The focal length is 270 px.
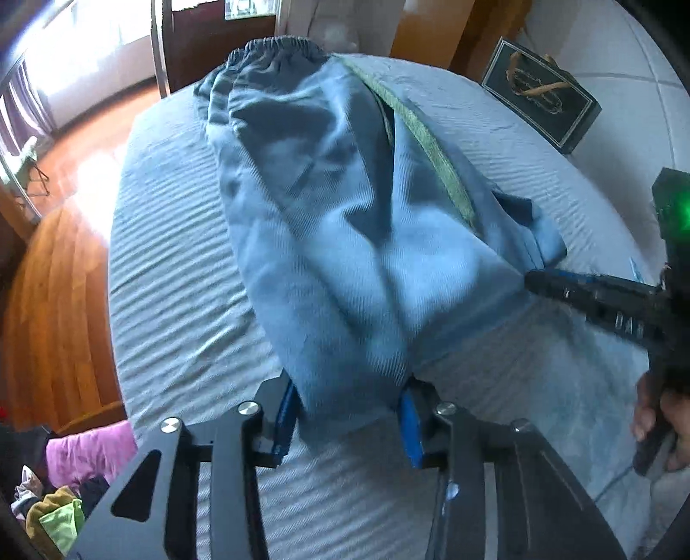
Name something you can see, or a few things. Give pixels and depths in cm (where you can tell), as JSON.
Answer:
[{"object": "dark gift bag", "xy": [541, 95]}, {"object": "pale blue ribbed cover", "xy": [173, 276], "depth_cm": 15.1}]

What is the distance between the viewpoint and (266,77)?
22.7 cm

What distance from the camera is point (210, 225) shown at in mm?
170

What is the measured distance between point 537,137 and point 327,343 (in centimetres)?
65.2

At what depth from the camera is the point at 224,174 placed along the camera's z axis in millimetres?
160

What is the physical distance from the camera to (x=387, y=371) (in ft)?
0.33

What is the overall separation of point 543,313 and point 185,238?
0.29 m

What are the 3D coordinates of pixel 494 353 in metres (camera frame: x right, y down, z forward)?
(0.105, 0.043, 0.165)

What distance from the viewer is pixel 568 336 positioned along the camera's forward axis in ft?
0.59

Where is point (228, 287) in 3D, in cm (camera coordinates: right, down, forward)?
(-7.2, -0.3, 15.4)

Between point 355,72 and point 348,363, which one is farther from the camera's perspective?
point 355,72

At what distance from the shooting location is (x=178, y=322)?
0.460 feet

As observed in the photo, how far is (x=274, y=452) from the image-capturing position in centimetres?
6.5

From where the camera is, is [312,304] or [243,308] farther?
[243,308]

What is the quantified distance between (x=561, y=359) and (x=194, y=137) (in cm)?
41.1

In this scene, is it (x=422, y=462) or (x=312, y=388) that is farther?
(x=312, y=388)

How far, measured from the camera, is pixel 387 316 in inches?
4.50

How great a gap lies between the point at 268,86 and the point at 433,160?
206 millimetres
